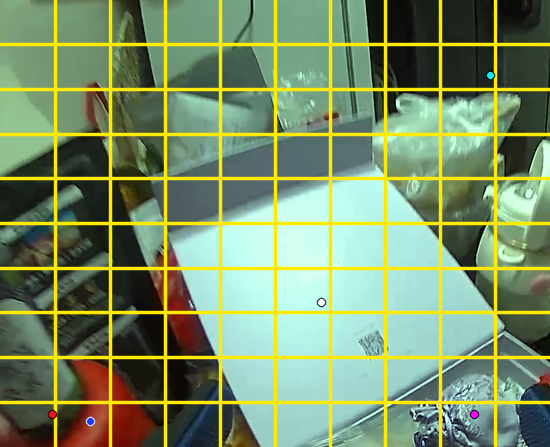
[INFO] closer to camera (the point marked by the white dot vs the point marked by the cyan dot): The point marked by the white dot.
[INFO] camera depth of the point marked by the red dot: 178 millimetres.
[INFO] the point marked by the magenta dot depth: 210 millimetres.
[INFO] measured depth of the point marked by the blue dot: 195 millimetres.
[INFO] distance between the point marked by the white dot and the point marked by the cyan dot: 2816 millimetres.
